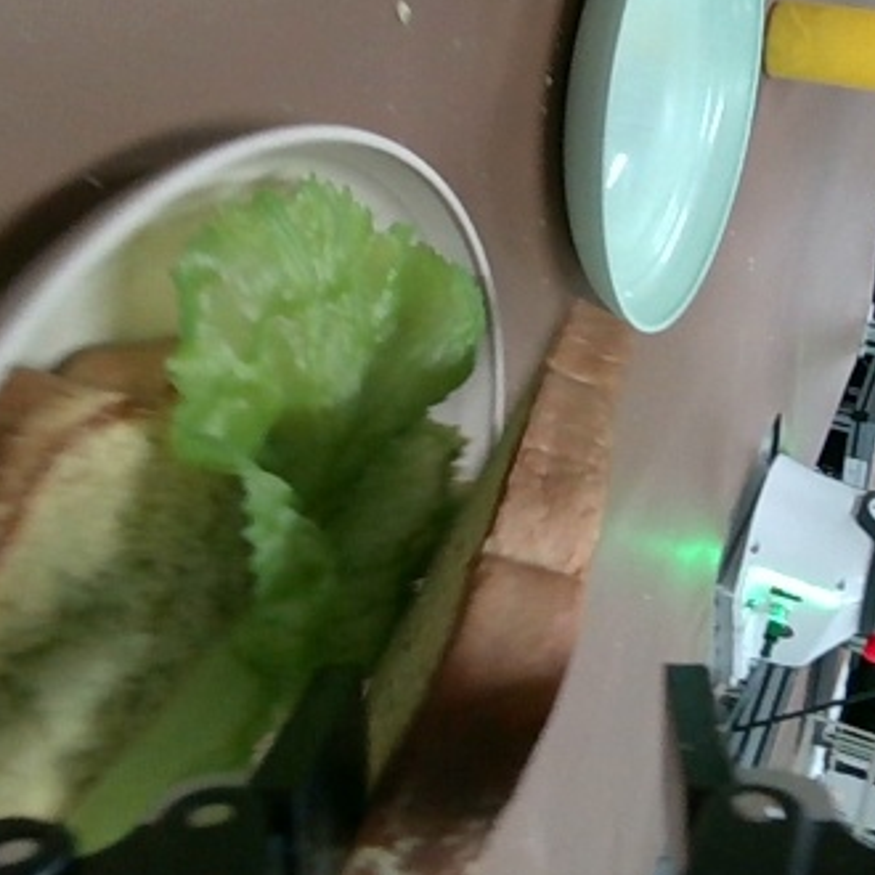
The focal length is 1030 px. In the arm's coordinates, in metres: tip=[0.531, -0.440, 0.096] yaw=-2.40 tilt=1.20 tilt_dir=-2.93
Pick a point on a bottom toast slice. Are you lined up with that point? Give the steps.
Bottom toast slice: at (41, 587)
Spot straight below the gripper: (134, 573)
Error right in the picture ≈ -0.015 m
Error up in the picture ≈ 0.011 m
Picture right, in the arm's axes = (cos(yaw), sin(yaw)) = (cos(-2.40), sin(-2.40)) = (-0.737, -0.675)
Picture up, in the arm's axes = (-sin(yaw), cos(yaw)) = (0.675, -0.737)
Move = error right × picture right + error up × picture up = -0.015 × (-0.737, -0.675) + 0.011 × (0.675, -0.737) = (0.018, 0.002) m
Goal = tip + move = (0.531, -0.440) + (0.018, 0.002) = (0.549, -0.438) m
Length of the move = √(0.018² + 0.002²) = 0.018 m
Lined up (within 0.02 m)? 0.018 < 0.02, so yes
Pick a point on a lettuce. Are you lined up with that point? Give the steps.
Lettuce: at (319, 372)
Spot straight below the gripper: (134, 573)
Error right in the picture ≈ 0.040 m
Error up in the picture ≈ 0.024 m
Picture right, in the arm's axes = (cos(yaw), sin(yaw)) = (cos(-2.40), sin(-2.40)) = (-0.737, -0.675)
Picture up, in the arm's axes = (-sin(yaw), cos(yaw)) = (0.675, -0.737)
Move = error right × picture right + error up × picture up = 0.040 × (-0.737, -0.675) + 0.024 × (0.675, -0.737) = (-0.013, -0.045) m
Goal = tip + move = (0.531, -0.440) + (-0.013, -0.045) = (0.518, -0.485) m
Length of the move = √((-0.013)² + (-0.045)²) = 0.047 m
Lined up (within 0.02 m)? 0.047 ≥ 0.02, so no
